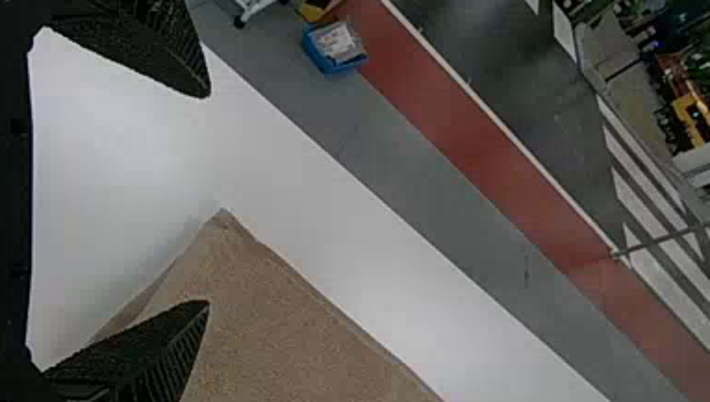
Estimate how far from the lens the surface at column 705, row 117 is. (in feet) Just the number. 21.5
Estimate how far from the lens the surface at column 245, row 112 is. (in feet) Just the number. 1.4
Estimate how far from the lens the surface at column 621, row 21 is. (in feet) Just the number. 25.3
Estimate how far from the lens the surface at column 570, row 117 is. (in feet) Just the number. 13.4
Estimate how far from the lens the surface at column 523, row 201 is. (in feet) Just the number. 8.4
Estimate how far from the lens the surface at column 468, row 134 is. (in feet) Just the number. 8.2
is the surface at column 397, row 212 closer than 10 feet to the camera yep
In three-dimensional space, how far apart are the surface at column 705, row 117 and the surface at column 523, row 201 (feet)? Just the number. 21.2
